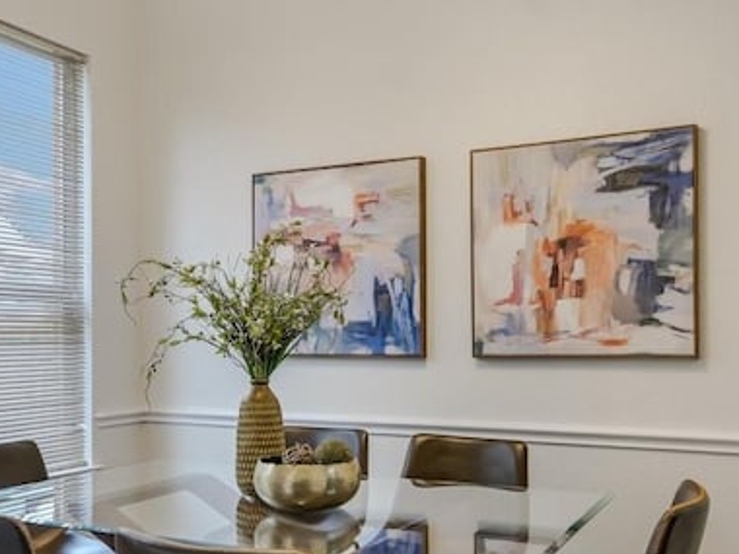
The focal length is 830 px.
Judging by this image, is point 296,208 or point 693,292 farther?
point 296,208

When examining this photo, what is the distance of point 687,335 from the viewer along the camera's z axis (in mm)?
3010

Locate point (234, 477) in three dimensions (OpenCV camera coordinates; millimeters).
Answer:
(-453, 672, 2712)

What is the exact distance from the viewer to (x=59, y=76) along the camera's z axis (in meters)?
3.82

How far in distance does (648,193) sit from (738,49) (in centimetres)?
57

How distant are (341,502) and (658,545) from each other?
85 cm

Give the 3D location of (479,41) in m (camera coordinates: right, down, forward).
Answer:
(0.44, -0.95, 3.45)

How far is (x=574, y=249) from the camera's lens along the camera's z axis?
3192 millimetres

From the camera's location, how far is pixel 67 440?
3.73 m

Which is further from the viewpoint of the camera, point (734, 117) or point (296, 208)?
point (296, 208)

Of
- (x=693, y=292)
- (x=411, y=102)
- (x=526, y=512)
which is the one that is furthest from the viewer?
(x=411, y=102)

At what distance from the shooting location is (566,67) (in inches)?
129

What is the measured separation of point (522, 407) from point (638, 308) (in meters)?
0.60

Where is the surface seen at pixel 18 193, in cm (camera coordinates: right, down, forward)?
(-150, -36, 354)

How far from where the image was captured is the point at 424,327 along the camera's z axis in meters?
3.48

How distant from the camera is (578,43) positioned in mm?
3273

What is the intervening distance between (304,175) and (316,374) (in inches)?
35.4

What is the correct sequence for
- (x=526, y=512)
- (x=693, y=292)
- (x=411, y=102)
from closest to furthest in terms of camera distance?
(x=526, y=512) < (x=693, y=292) < (x=411, y=102)

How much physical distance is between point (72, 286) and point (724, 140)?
2805mm

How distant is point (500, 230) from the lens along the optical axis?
333cm

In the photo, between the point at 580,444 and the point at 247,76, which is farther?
the point at 247,76

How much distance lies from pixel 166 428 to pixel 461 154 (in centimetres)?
196

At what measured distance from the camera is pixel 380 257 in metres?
3.57
